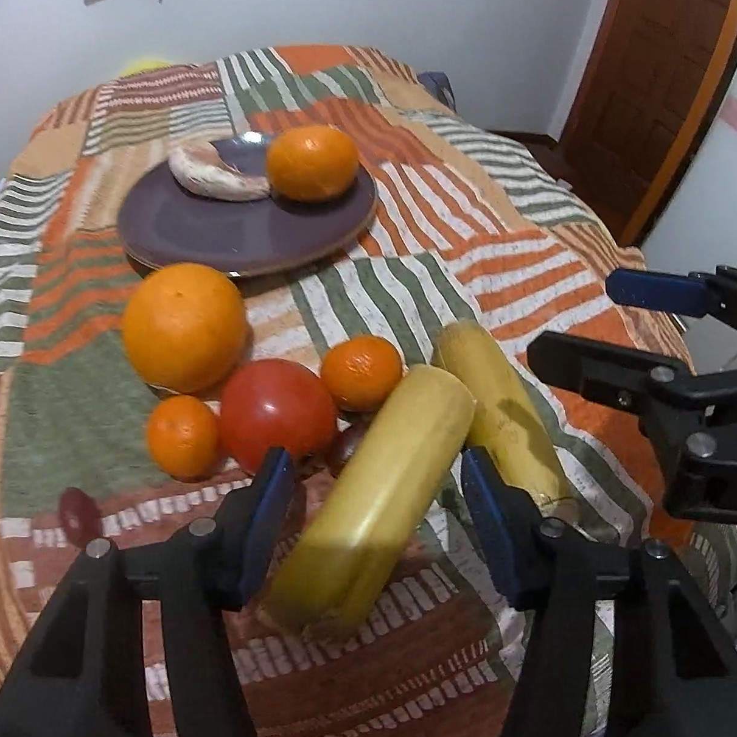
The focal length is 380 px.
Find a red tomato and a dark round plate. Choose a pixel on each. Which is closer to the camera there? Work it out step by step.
Red tomato: at (274, 402), depth: about 13.0 cm
Dark round plate: at (166, 226), depth: about 22.1 cm
Comparison: 13.0 < 22.1
Closer to the camera: red tomato
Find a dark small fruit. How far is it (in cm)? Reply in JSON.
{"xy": [78, 515], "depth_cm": 10.9}
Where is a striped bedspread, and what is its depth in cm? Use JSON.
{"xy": [535, 257], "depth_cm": 26.7}
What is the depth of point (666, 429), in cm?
6.5
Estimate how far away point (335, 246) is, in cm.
21.5
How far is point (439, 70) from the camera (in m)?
1.29
